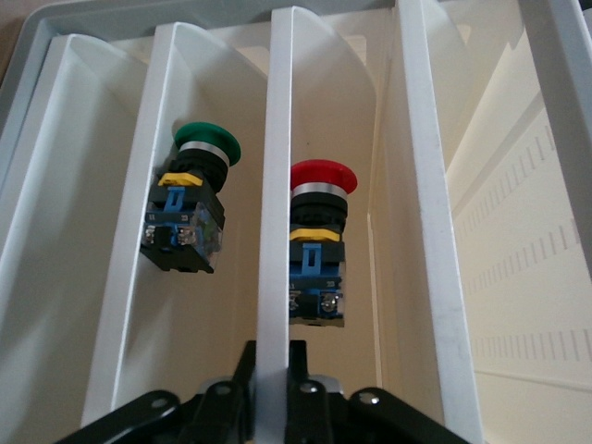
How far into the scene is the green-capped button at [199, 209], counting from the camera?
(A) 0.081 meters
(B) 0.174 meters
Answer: B
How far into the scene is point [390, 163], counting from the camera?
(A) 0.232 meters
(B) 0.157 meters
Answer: A
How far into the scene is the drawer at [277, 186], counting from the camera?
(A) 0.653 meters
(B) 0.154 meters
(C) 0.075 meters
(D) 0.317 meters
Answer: B
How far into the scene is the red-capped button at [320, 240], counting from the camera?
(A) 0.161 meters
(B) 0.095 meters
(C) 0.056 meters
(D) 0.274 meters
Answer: A
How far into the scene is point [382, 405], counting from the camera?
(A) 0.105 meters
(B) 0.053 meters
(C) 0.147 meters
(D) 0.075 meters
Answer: A
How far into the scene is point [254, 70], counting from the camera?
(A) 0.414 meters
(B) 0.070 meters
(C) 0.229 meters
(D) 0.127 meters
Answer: C
